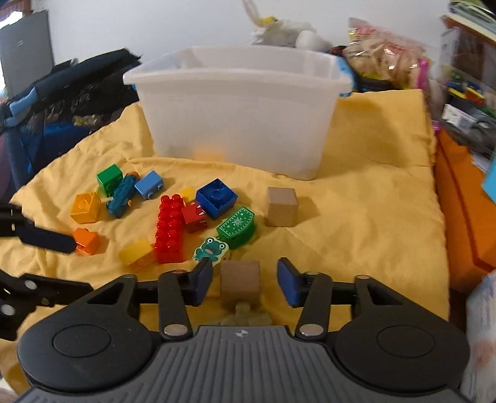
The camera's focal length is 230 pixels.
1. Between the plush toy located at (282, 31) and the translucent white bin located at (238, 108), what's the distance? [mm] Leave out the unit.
471
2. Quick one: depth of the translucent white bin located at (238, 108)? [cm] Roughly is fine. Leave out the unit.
22
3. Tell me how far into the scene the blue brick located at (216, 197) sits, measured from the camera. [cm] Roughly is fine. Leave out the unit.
23
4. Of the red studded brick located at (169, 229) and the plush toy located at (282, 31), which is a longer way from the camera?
plush toy
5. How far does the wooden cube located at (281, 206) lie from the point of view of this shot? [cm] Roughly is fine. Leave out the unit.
21
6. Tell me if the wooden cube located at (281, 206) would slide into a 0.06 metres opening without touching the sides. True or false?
true
